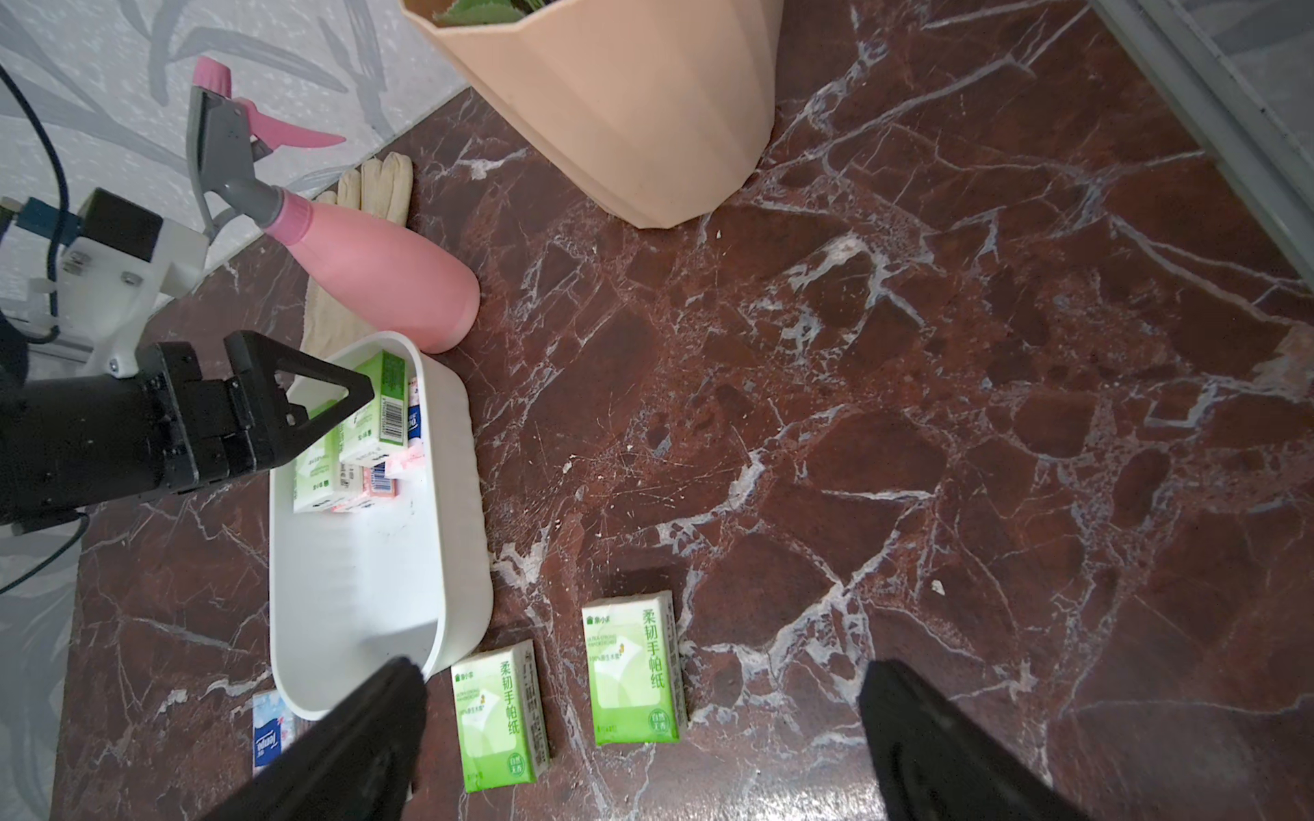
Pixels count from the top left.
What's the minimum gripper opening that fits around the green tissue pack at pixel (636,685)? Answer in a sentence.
The real width of the green tissue pack at pixel (636,685) is roughly 5.6 cm.
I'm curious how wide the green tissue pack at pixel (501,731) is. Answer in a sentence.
A gripper closing on the green tissue pack at pixel (501,731) needs an opening of about 5.6 cm.
